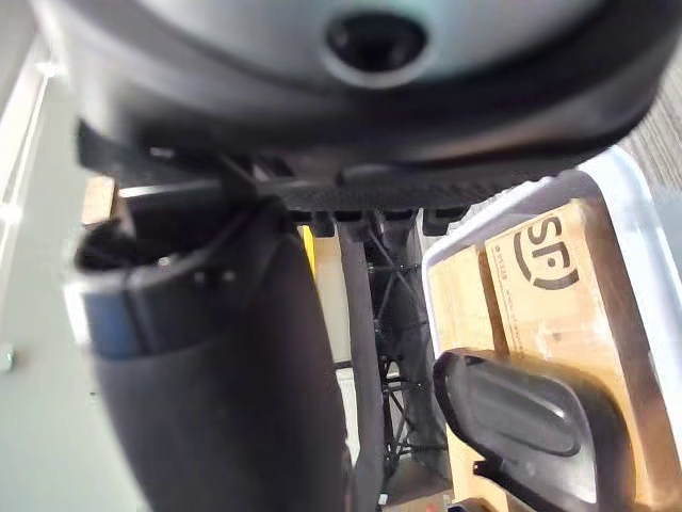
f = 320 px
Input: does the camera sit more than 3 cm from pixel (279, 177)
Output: yes
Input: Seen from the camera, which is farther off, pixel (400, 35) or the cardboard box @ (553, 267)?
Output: the cardboard box @ (553, 267)
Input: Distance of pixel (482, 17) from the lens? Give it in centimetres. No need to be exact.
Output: 4 cm
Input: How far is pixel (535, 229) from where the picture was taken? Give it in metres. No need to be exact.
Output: 0.34 m
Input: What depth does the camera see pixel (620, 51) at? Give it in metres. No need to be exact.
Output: 0.05 m
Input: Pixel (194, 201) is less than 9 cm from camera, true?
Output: yes
